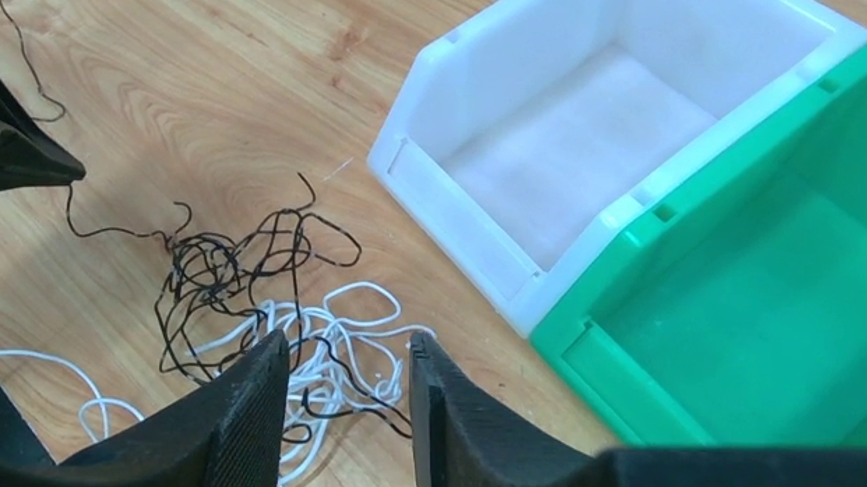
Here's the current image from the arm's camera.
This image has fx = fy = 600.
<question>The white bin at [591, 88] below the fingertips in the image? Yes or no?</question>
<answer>no</answer>
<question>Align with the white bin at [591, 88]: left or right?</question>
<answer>right</answer>
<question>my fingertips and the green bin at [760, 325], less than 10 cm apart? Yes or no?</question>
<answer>no</answer>
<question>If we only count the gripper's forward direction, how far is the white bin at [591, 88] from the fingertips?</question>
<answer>8.6 in</answer>
